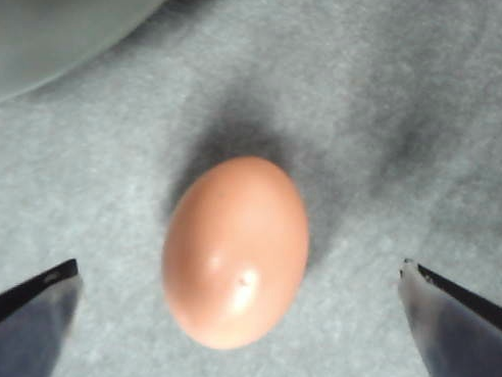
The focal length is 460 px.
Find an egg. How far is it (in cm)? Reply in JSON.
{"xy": [238, 235], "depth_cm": 12.7}
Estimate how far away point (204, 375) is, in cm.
17.4
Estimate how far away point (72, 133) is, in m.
0.165
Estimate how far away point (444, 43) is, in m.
0.145
